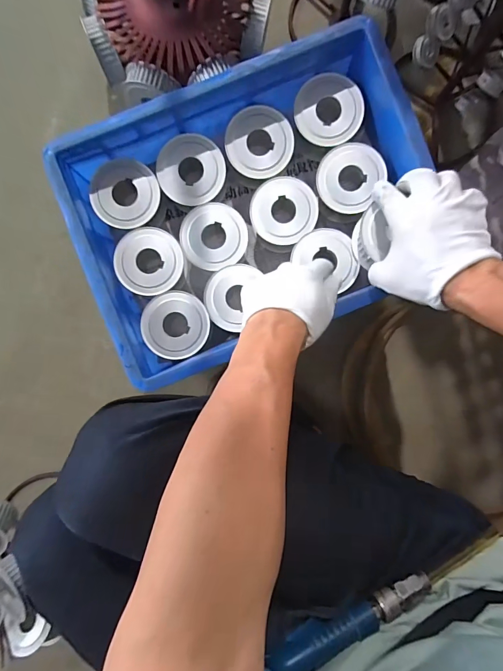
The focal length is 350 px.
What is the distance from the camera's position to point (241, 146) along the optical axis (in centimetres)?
43.8

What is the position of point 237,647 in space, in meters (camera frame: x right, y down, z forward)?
(-0.007, 0.162, 0.184)

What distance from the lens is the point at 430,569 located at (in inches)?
12.82

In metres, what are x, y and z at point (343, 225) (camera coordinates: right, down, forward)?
(0.126, -0.151, 0.484)

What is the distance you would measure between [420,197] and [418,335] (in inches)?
15.63

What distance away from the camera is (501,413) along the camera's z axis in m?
0.69

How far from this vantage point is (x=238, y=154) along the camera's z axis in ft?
1.44

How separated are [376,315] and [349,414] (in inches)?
7.59

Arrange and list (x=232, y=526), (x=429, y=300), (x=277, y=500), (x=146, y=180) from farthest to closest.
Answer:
1. (x=146, y=180)
2. (x=429, y=300)
3. (x=277, y=500)
4. (x=232, y=526)

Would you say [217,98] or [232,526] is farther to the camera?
[217,98]

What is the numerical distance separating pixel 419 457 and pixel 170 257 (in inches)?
22.83

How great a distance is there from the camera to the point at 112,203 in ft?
1.44

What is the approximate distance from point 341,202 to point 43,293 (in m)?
0.56

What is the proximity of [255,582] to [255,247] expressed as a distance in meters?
0.40

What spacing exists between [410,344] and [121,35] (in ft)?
2.32

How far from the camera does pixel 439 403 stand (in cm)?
68.2

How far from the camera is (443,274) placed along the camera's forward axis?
31.6 centimetres

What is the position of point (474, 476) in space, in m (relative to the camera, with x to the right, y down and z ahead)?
(0.426, 0.269, 0.675)

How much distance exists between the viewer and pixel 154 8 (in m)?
0.52

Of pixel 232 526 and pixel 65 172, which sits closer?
pixel 232 526

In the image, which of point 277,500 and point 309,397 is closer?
point 277,500

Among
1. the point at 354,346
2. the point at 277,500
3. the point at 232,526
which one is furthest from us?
the point at 354,346

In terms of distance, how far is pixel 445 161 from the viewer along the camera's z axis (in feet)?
2.22
